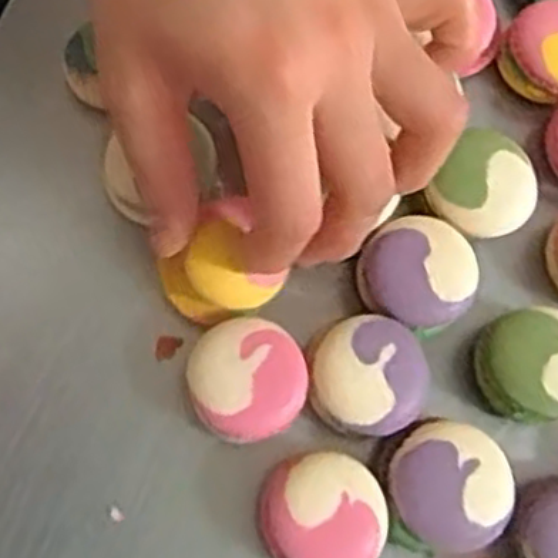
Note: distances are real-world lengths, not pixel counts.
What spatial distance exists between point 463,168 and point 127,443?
144mm

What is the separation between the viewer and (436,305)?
12.29 inches

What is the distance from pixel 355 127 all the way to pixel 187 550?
0.142m

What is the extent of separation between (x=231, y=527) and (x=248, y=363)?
0.174ft

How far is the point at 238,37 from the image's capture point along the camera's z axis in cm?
24.1

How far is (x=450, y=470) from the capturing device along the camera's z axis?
0.986ft

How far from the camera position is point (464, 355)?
335mm

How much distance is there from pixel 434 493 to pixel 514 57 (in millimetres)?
159

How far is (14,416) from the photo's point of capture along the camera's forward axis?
30.5cm

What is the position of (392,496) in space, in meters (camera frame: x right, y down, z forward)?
(0.034, 0.065, 0.301)

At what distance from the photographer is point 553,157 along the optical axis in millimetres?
351

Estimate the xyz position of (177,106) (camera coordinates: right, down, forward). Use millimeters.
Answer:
(-30, -51, 269)

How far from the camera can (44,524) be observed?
0.298 m

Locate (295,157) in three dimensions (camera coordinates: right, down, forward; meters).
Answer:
(0.004, -0.033, 0.252)

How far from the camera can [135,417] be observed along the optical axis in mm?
312

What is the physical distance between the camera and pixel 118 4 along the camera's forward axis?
25.4cm

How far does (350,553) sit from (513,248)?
0.415ft
